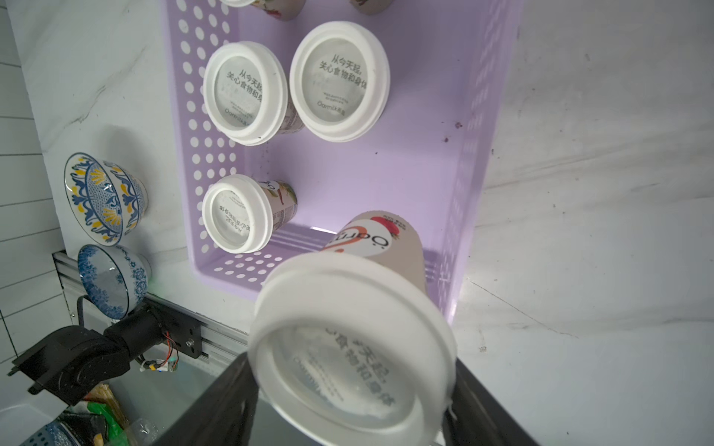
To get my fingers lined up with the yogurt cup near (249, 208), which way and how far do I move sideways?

Close to 8.6 centimeters left.

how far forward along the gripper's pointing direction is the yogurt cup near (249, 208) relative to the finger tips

It's 13.3 centimeters.

